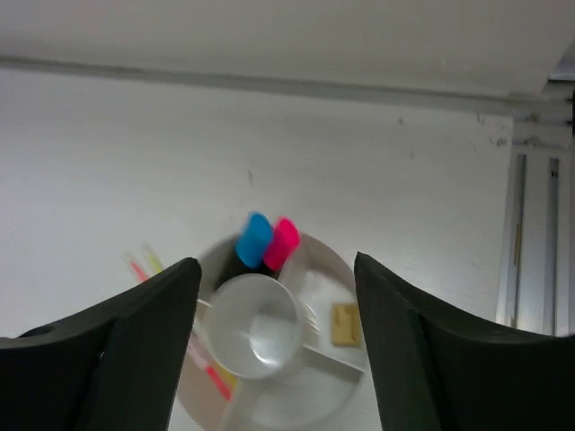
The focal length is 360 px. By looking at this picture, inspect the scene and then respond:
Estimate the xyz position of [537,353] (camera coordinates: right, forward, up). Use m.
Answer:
(0.029, 0.042, -0.016)

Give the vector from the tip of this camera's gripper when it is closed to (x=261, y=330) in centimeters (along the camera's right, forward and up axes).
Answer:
(-1.3, 9.0, -5.7)

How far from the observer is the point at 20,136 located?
513 millimetres

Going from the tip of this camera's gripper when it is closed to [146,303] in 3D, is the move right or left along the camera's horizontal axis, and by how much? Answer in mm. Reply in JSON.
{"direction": "left", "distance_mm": 33}

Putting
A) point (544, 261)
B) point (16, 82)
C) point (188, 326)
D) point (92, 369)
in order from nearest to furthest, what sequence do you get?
point (92, 369) < point (188, 326) < point (544, 261) < point (16, 82)

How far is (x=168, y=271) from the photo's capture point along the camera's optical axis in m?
0.12

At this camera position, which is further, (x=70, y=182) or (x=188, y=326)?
(x=70, y=182)

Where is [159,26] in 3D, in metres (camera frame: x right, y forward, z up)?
(-0.159, 0.431, 0.235)

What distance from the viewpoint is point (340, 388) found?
29.6cm

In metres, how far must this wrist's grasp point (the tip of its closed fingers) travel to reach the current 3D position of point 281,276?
0.10

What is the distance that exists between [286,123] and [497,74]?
231 mm

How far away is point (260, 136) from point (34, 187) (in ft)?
1.03

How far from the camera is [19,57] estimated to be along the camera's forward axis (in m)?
0.58

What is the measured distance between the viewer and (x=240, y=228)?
38.3 cm

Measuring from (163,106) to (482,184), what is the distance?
1.313 feet

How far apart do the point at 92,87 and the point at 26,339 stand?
560 millimetres

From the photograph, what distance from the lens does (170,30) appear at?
17.05 inches

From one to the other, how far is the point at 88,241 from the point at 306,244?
284 millimetres

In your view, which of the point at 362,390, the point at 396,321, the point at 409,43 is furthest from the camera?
the point at 409,43

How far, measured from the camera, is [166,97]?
482mm

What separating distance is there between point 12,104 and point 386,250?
59.9 centimetres

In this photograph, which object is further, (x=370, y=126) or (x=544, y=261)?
(x=370, y=126)

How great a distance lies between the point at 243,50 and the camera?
1.418ft

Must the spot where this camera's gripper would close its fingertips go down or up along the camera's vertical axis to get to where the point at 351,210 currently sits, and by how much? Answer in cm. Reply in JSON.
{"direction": "up", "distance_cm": 2.7}

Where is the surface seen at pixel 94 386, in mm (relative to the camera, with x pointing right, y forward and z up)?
(-38, 69, -33)

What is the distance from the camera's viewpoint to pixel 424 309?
0.09 meters

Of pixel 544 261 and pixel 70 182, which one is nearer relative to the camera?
pixel 544 261
